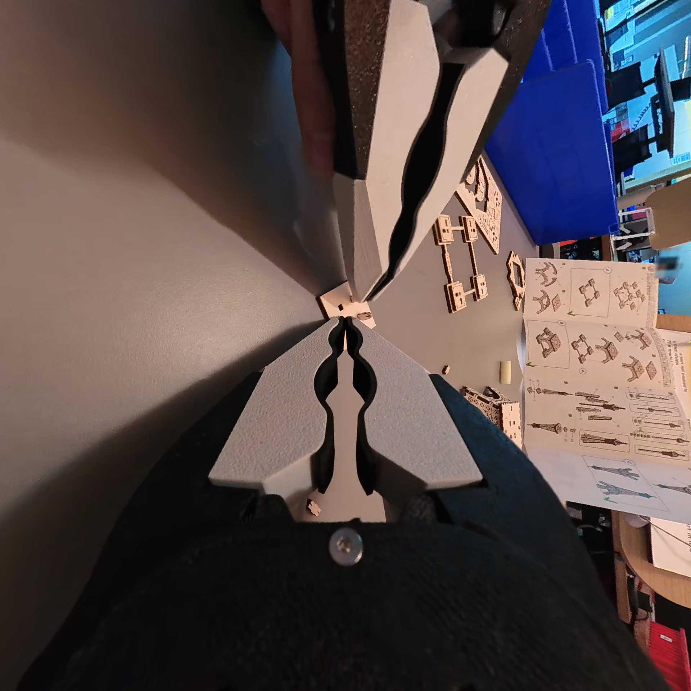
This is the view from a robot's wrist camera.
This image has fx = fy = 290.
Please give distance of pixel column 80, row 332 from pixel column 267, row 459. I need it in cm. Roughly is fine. approx. 7 centimeters
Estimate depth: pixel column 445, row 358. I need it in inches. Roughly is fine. approx. 9 inches
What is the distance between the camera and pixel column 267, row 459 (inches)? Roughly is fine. approx. 3 inches
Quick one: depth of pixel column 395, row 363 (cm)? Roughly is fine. approx. 10 centimeters
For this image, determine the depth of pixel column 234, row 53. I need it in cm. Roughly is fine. approx. 13 centimeters
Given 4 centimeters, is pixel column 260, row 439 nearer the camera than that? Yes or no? no
